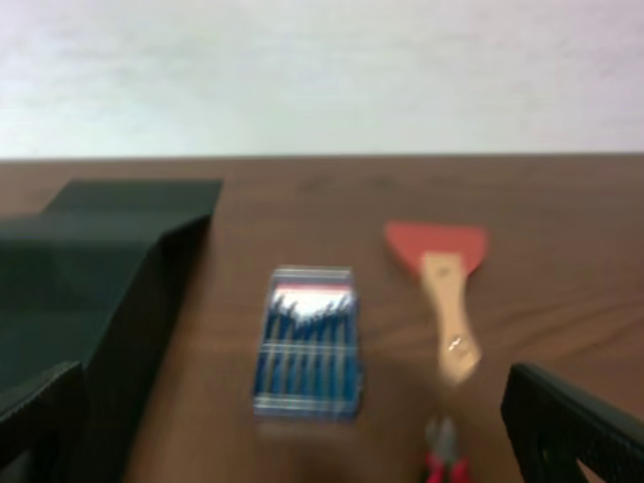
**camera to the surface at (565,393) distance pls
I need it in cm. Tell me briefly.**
8.3 cm, roughly.

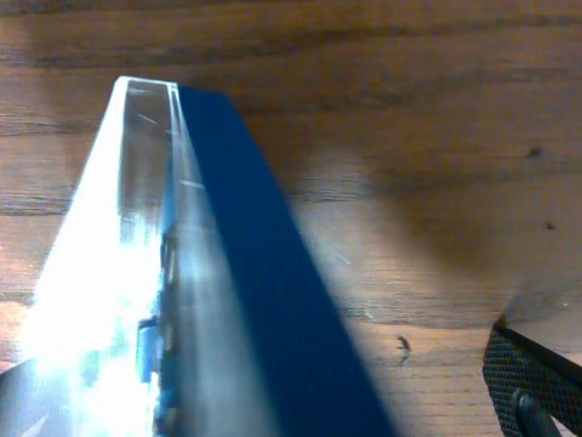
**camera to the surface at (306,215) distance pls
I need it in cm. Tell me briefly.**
8.0 cm, roughly.

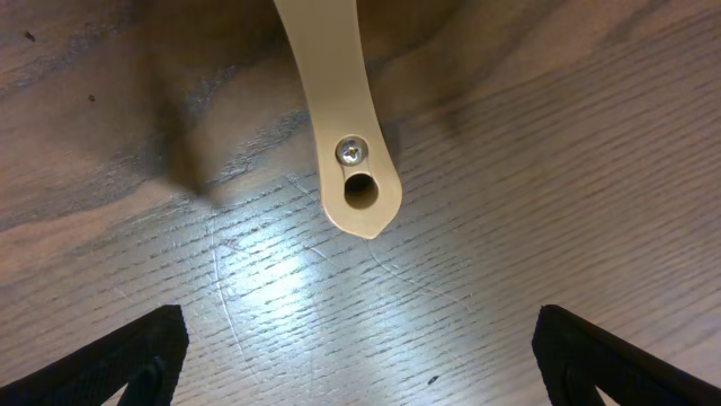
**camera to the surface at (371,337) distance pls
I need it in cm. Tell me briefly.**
15.4 cm, roughly.

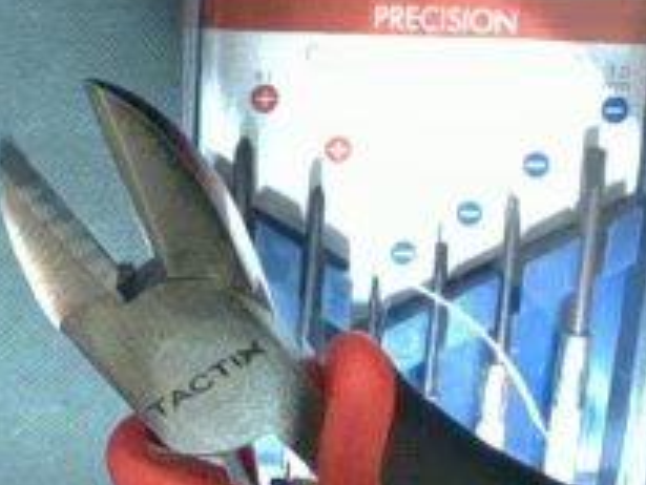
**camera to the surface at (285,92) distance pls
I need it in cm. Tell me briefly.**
15.4 cm, roughly.

